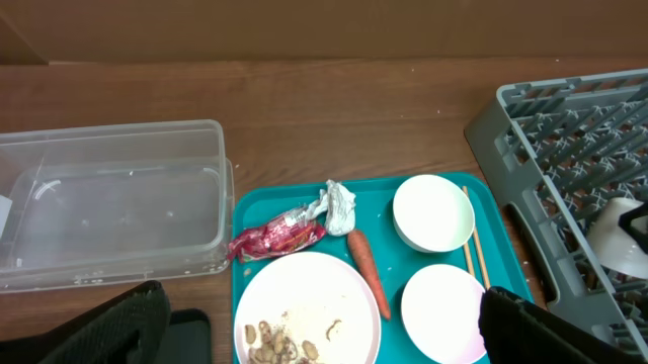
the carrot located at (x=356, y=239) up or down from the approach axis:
down
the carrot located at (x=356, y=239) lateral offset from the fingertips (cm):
5 right
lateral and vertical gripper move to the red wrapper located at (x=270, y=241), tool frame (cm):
8 left, then 20 down
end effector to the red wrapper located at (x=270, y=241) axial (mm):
308
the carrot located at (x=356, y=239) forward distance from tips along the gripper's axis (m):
0.32
